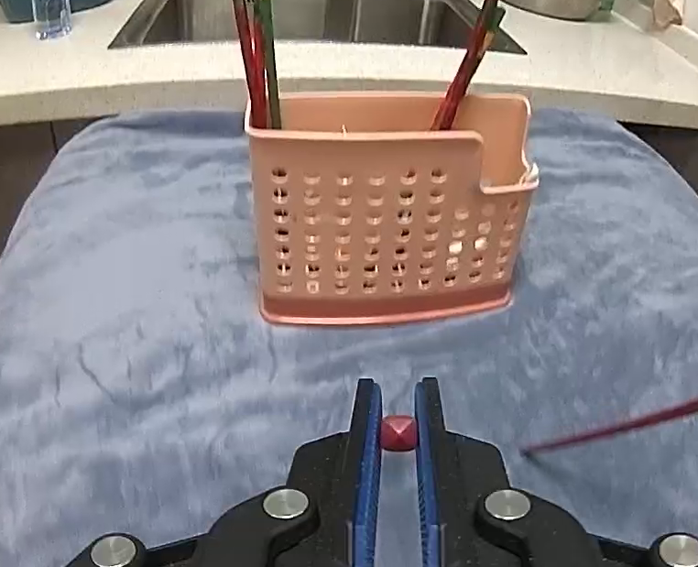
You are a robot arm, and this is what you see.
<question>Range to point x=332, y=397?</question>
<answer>About 0.347 m.</answer>
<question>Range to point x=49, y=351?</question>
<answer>About 0.360 m.</answer>
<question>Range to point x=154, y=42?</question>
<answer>About 0.767 m.</answer>
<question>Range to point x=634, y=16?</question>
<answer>About 0.966 m.</answer>
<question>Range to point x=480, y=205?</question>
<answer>About 0.349 m.</answer>
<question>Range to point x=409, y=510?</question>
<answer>About 0.292 m.</answer>
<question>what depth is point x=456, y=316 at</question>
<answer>About 0.403 m.</answer>
